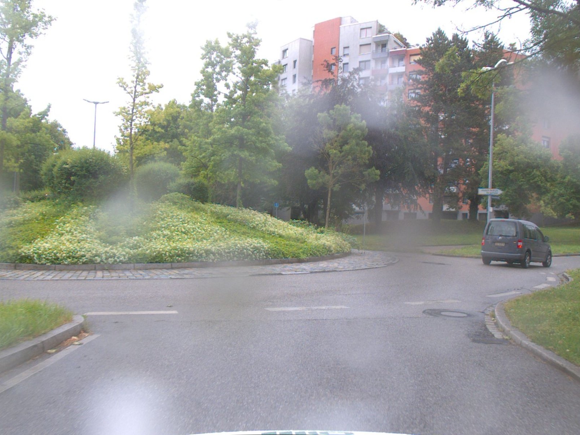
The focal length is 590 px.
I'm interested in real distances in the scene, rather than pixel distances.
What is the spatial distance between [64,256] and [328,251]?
9067 mm

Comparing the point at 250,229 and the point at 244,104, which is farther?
the point at 244,104

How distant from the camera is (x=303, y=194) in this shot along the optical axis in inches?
2370

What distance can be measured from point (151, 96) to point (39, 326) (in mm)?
15880

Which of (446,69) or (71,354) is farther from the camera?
(446,69)

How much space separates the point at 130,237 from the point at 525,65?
1131 centimetres

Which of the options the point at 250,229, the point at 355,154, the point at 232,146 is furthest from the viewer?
the point at 355,154

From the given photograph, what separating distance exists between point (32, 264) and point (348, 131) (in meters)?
28.7

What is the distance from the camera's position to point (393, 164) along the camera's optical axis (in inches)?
2246

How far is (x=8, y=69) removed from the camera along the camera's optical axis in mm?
20902

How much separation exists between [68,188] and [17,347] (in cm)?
1716

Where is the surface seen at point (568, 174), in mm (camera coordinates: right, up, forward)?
(23206, 3410, 49376)

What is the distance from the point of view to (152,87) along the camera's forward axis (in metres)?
20.5

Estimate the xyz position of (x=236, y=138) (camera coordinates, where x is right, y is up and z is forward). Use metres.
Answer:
(-2.35, 3.28, 25.46)

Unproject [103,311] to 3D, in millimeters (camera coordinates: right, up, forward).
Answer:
(-2810, -1349, 8763)

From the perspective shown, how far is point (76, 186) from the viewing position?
21.4 meters

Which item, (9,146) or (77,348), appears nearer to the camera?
(77,348)

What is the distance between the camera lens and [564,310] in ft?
29.9

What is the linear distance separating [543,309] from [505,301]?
177 cm

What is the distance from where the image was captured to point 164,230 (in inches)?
728

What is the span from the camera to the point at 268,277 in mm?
14349

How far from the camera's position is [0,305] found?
6.49 metres

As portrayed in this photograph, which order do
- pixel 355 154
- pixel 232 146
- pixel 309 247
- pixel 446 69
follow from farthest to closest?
pixel 355 154 > pixel 232 146 > pixel 309 247 > pixel 446 69
